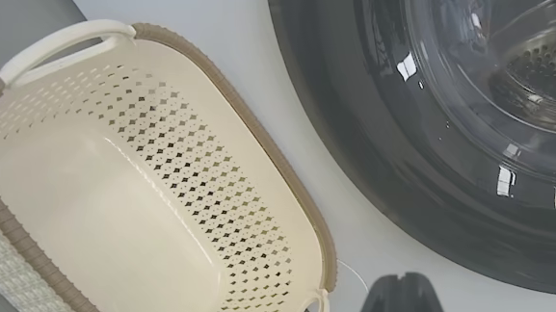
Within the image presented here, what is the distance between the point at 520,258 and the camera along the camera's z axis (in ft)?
1.073

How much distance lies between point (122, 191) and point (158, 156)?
0.140ft

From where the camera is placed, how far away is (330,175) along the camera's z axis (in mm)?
424

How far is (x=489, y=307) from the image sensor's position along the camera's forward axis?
41.5 cm

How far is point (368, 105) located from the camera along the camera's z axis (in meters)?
0.337

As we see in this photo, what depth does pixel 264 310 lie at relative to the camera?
0.417m

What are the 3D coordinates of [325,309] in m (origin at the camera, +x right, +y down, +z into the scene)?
(0.038, 0.129, 0.392)

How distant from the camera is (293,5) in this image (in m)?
0.325

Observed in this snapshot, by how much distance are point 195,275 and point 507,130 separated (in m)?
0.311

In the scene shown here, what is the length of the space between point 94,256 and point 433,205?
276 mm

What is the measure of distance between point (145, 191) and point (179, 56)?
135 millimetres

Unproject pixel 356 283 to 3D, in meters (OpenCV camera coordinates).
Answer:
(0.079, 0.132, 0.478)

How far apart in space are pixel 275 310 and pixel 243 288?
0.190ft

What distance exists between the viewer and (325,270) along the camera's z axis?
1.374 ft

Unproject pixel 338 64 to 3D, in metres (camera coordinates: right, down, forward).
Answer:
(0.042, -0.063, 0.330)

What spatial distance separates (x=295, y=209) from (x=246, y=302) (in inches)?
3.85

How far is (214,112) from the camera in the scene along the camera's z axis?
0.429m

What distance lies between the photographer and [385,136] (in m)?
0.342
